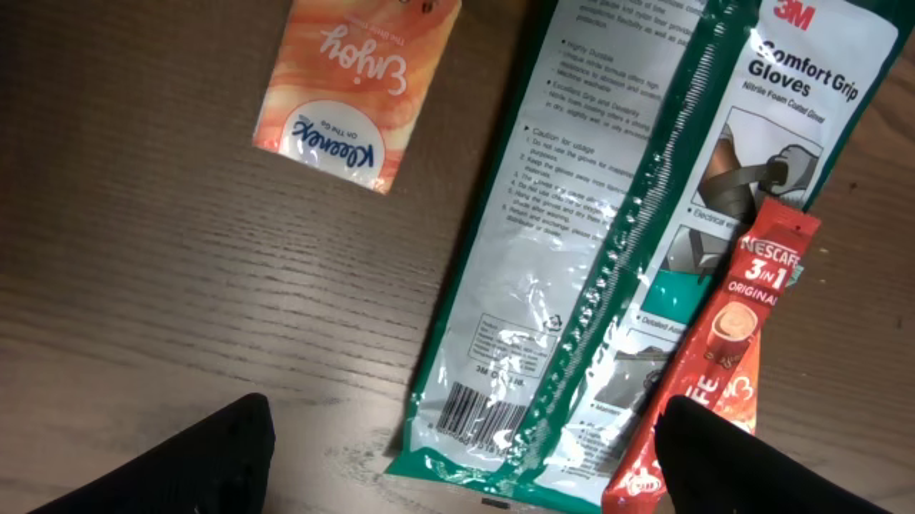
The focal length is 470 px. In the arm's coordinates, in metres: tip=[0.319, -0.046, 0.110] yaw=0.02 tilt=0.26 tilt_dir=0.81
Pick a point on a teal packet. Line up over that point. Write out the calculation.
Teal packet: pixel (621, 199)
Spot straight below the gripper: (409, 260)
Gap right in the image ≈ 0.081 m
Gap up in the image ≈ 0.031 m
Image right, in the arm's axes = (cos(yaw), sin(yaw)) = (cos(0.02), sin(0.02)) = (1.000, 0.020)
Image up, in the arm's axes = (-sin(yaw), cos(yaw)) = (-0.020, 1.000)
Move = gap right * image right + gap up * image up = 0.081 * (1.000, 0.020) + 0.031 * (-0.020, 1.000) = (0.080, 0.033) m
New position = tip + move = (0.319, -0.046) + (0.080, 0.033) = (0.399, -0.013) m
Distance to move = sqrt(0.080^2 + 0.033^2) = 0.087 m
Lined up before moving (within 0.02 m)? 0.087 >= 0.02, so no
